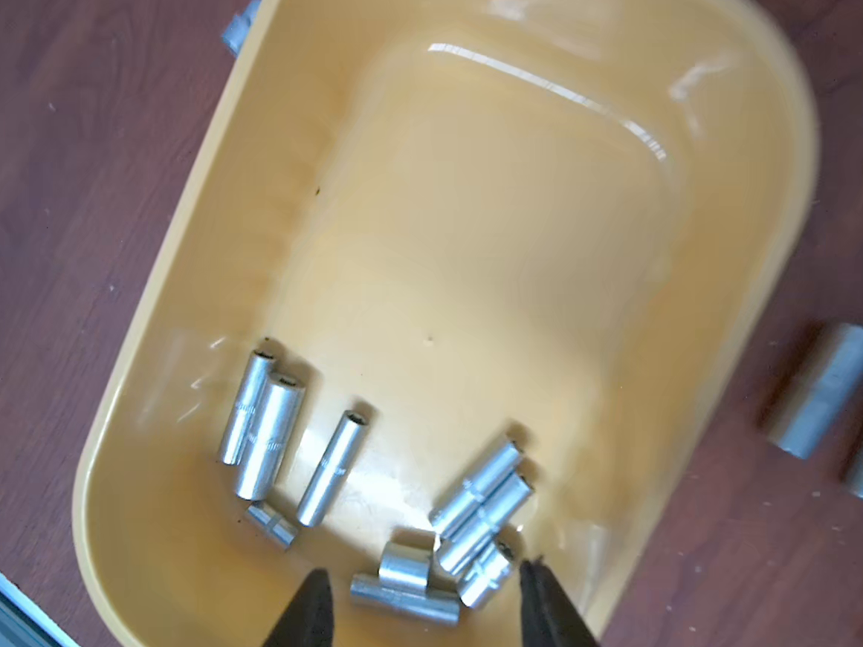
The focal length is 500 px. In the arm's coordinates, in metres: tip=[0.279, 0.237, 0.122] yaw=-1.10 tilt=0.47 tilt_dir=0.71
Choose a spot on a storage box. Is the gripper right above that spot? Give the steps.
Storage box: pixel (478, 224)
Going straight down, the gripper lands at: (474, 450)
Offset right in the picture ~ 0.001 m
Offset up in the picture ~ 0.085 m
Picture right, in the arm's axes = (cos(yaw), sin(yaw)) = (cos(-1.10), sin(-1.10)) = (0.454, -0.891)
Picture up, in the arm's axes = (-sin(yaw), cos(yaw)) = (0.891, 0.454)
Move = offset right * picture right + offset up * picture up = 0.001 * (0.454, -0.891) + 0.085 * (0.891, 0.454) = (0.076, 0.038) m
Goal = tip + move = (0.279, 0.237) + (0.076, 0.038) = (0.355, 0.275) m
Distance to move = sqrt(0.076**2 + 0.038**2) = 0.085 m
Lined up (within 0.02 m)? 0.085 >= 0.02, so no
